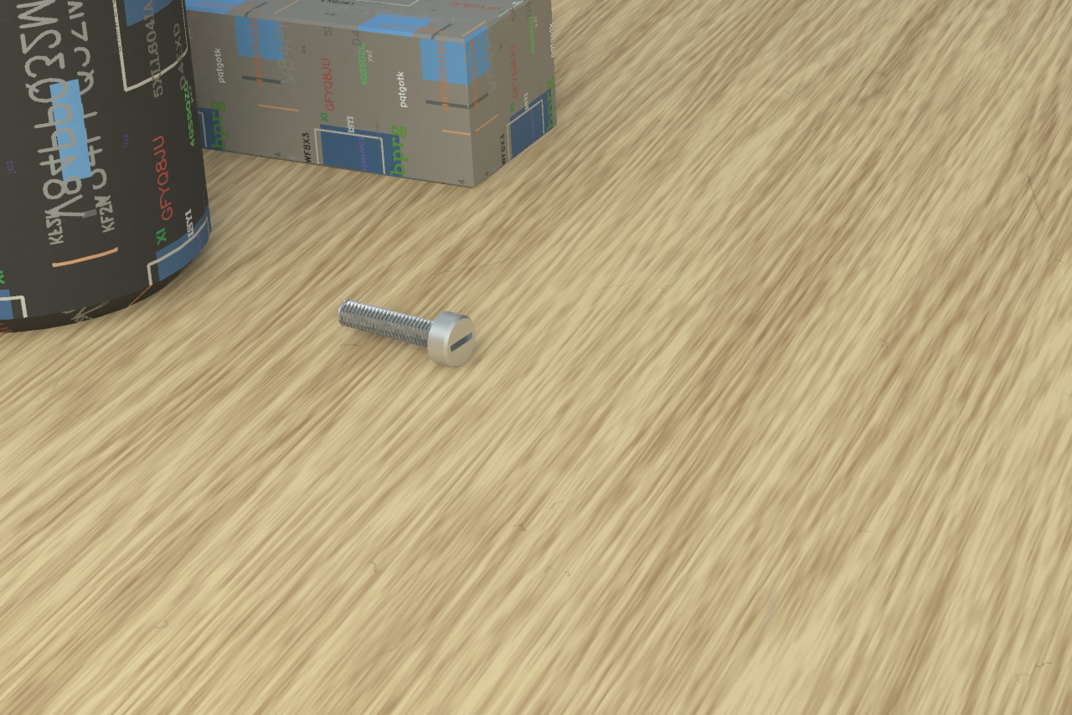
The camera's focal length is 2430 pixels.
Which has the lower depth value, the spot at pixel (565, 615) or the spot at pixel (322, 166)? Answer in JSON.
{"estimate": "spot at pixel (565, 615)"}

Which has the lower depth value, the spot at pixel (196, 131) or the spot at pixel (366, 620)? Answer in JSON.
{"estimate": "spot at pixel (366, 620)"}

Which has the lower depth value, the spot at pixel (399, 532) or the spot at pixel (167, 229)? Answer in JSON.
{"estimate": "spot at pixel (399, 532)"}

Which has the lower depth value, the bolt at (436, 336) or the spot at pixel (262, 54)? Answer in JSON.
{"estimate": "bolt at (436, 336)"}

